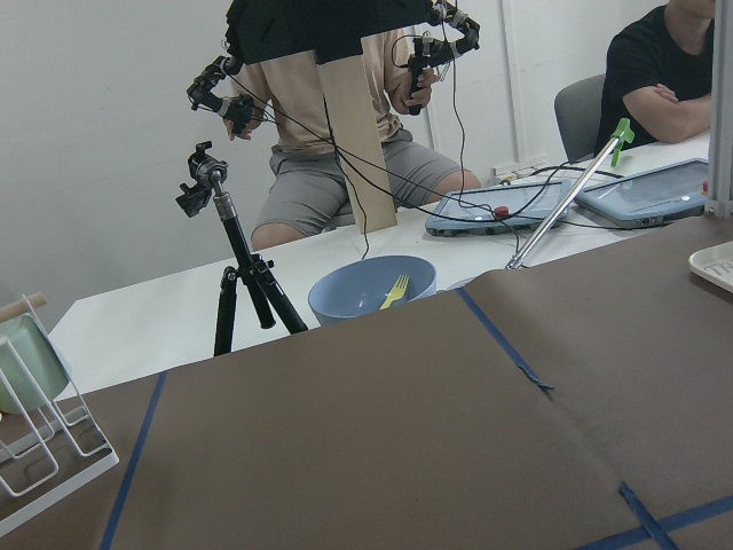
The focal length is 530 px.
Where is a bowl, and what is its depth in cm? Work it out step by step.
Position in the image: (352, 291)
Edges: (308, 302), (434, 267)
Size in the image = sqrt((434 - 308)**2 + (302 - 267)**2) = 131 px
Real size ~ 19.8 cm
Depth = focal length * real size / size in the image = 530 * 19.8 / 131 = 80.1 cm
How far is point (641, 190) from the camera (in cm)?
106.9
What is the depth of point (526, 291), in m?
0.660
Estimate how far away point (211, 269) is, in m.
1.298
